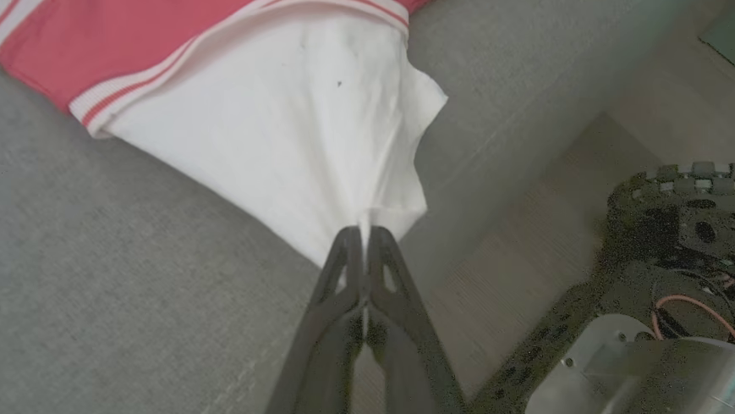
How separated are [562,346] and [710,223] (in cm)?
24.0

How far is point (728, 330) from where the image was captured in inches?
16.64

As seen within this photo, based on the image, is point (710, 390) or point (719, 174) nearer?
point (710, 390)

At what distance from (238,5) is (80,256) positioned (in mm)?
128

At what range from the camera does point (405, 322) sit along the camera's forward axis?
0.076 m

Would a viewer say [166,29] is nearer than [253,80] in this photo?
No

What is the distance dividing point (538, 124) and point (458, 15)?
3.16 inches

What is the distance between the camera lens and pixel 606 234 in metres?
0.606

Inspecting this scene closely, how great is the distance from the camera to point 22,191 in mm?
166

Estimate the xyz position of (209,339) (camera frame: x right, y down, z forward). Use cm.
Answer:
(-6.6, 5.6, 17.3)

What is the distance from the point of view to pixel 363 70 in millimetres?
155

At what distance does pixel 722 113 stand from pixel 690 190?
0.422 m

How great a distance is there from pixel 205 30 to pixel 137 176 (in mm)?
69

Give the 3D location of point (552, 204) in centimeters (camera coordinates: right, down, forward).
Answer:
(27.2, -0.4, 60.8)

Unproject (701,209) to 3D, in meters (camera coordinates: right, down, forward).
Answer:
(0.389, 0.003, 0.475)

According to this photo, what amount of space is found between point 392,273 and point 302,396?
3.6 cm

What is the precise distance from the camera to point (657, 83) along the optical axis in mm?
722

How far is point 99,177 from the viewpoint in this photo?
17.4 centimetres

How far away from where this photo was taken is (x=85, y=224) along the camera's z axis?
0.168 m

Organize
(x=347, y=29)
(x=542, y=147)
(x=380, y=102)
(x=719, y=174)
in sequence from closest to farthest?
(x=380, y=102) → (x=347, y=29) → (x=542, y=147) → (x=719, y=174)

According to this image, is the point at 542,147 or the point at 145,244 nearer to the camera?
the point at 145,244

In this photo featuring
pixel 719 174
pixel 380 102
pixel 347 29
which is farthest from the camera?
pixel 719 174

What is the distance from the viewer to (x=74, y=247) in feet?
0.544
